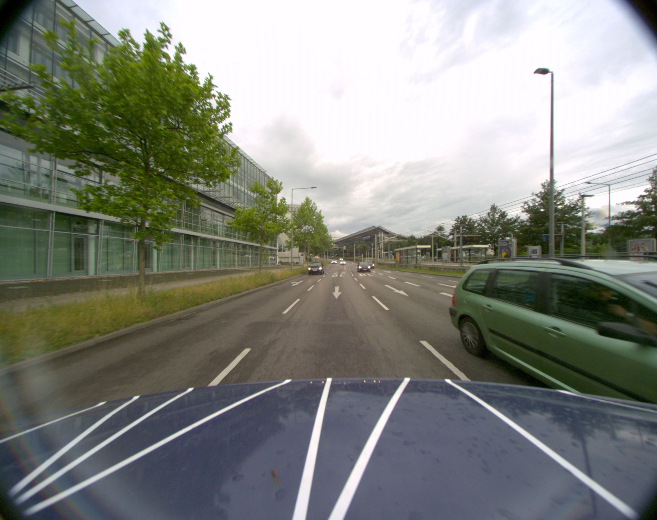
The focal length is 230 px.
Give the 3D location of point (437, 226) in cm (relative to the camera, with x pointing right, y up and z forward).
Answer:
(3326, 1124, 7142)

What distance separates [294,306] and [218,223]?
27351 mm

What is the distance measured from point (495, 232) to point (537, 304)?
54687 mm

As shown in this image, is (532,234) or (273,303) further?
(532,234)

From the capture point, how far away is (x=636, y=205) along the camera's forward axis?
2769 cm

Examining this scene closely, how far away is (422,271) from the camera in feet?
91.6

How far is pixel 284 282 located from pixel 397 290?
10.1 metres

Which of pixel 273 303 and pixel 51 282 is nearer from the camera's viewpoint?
pixel 273 303

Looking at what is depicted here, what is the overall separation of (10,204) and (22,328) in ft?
40.3

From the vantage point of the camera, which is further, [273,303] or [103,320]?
[273,303]

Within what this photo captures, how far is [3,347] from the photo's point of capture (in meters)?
4.09

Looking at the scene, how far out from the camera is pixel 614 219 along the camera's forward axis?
2813 cm

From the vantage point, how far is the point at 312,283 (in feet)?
61.4

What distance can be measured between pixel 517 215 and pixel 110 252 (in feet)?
205

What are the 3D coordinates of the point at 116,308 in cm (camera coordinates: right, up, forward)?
(-585, -125, 632)

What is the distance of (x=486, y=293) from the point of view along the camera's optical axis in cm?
342

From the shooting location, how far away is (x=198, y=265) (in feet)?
86.1

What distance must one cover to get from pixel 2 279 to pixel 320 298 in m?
16.7

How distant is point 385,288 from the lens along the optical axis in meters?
14.0

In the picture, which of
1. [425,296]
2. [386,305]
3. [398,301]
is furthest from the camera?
[425,296]

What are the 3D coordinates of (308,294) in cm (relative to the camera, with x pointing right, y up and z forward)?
(-114, -170, 1236)

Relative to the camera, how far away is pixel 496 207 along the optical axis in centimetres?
4945

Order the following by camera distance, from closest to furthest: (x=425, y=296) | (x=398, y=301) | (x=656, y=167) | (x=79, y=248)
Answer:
(x=398, y=301)
(x=425, y=296)
(x=79, y=248)
(x=656, y=167)
